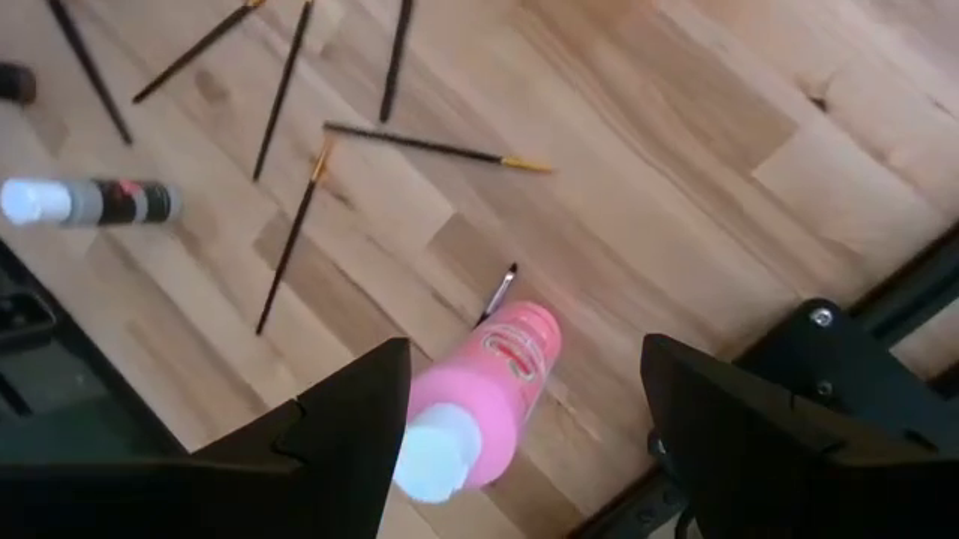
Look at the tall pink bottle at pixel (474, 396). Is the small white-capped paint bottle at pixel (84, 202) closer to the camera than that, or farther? Farther.
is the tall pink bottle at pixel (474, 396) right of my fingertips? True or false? False.
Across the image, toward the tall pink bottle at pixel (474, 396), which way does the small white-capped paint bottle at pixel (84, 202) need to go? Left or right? Right.
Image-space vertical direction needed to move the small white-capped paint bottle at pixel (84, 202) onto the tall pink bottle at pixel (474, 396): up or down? Down.
